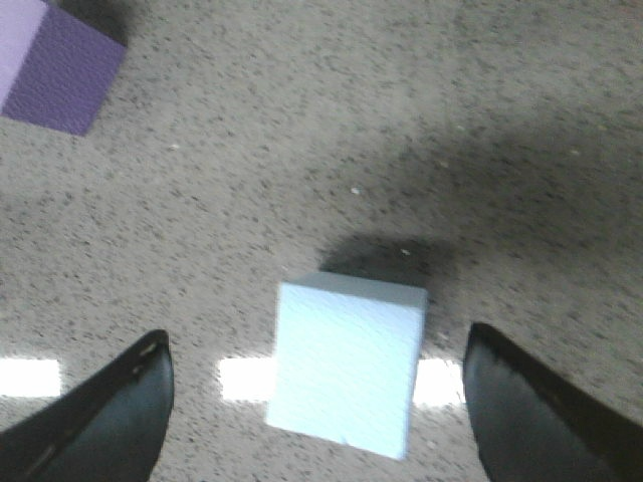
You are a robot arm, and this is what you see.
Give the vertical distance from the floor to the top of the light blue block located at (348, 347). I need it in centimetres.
6.1

